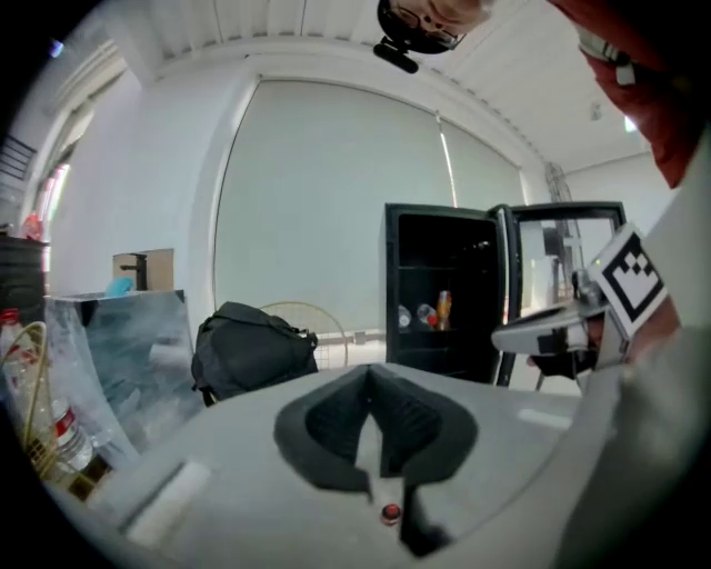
If I'm looking through this camera, how far away is pixel (358, 318)? Roughly 105.1 centimetres.
How far away from the viewer does pixel (321, 161) sit? Roughly 100.6 centimetres.
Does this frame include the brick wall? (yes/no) No.
